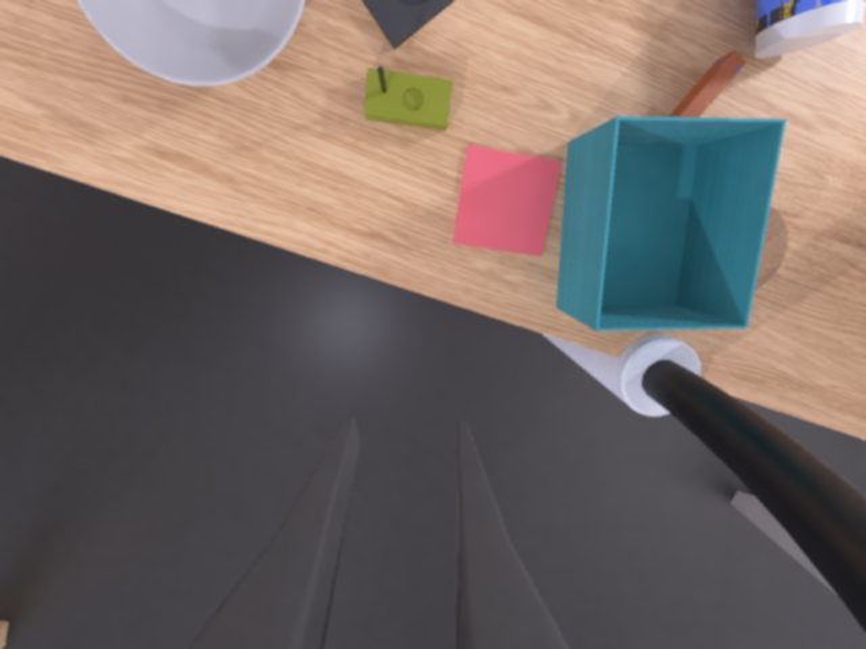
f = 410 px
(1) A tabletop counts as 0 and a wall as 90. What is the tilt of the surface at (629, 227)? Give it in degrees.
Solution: ~0 degrees
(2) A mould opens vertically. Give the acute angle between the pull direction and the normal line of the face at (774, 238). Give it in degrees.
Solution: ~0 degrees
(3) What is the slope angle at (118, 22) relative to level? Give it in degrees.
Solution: ~49 degrees
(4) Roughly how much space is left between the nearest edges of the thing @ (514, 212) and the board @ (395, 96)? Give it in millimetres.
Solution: ~24 mm
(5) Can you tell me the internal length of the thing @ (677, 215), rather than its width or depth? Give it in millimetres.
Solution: ~161 mm
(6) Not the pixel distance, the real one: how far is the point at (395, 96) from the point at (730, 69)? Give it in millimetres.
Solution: ~303 mm
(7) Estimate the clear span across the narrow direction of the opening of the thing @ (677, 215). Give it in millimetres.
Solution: ~129 mm
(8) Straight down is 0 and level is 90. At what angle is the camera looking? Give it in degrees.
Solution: ~14 degrees
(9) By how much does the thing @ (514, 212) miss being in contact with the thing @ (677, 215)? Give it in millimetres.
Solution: ~6 mm
